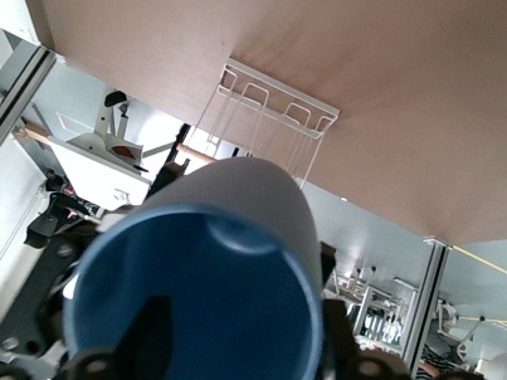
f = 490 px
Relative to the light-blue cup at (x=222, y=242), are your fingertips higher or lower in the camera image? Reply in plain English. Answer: The fingertips are lower in the camera image.
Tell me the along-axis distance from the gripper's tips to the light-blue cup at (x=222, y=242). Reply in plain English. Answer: Looking down the gripper's axis, the fingertips are behind the light-blue cup by 7.3 centimeters.
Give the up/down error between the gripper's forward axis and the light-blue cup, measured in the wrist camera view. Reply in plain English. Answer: Viewed through the wrist-mounted camera, the light-blue cup is displaced vertically from the gripper's boresight by 0.5 centimeters up.
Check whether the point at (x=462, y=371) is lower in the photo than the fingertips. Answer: Yes.
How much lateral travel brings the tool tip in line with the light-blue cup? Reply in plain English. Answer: Relative to the jaws, the side-to-side position of the light-blue cup is 1.7 centimeters left.
